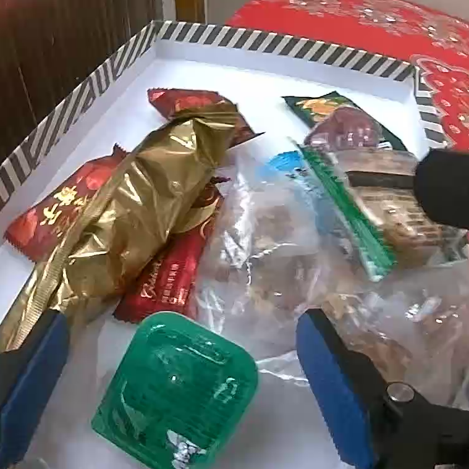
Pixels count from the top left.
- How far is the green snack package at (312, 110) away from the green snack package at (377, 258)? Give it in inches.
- The real-world distance between the green snack package at (312, 110) and the green snack package at (377, 258) is approximately 6.3 inches.
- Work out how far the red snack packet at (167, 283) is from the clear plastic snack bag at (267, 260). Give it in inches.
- The direct distance between the red snack packet at (167, 283) and the clear plastic snack bag at (267, 260) works out to 1.9 inches.
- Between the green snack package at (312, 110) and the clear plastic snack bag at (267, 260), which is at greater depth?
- Between the green snack package at (312, 110) and the clear plastic snack bag at (267, 260), the one lying at greater depth is the green snack package.
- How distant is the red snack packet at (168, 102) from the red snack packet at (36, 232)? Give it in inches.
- Going straight from the red snack packet at (36, 232) to the red snack packet at (168, 102) covers 4.5 inches.
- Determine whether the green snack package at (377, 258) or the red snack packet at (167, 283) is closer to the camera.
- Between the green snack package at (377, 258) and the red snack packet at (167, 283), the lens is nearest to the green snack package.
